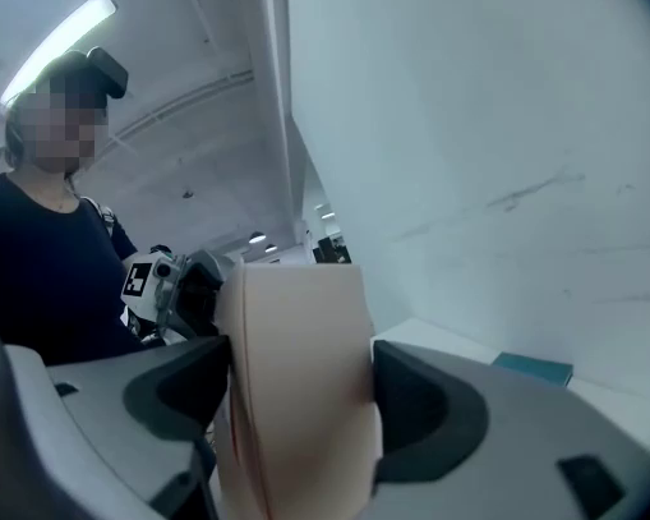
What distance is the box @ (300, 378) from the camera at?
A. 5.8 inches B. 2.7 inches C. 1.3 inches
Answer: B.
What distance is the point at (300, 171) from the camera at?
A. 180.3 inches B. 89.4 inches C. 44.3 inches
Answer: B.
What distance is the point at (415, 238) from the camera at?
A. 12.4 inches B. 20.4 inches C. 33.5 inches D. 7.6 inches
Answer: B.
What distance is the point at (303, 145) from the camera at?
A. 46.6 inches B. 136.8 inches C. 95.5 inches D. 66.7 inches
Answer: D.
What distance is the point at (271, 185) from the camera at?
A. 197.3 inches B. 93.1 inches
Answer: A.
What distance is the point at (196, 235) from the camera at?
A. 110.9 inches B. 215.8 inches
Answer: B.
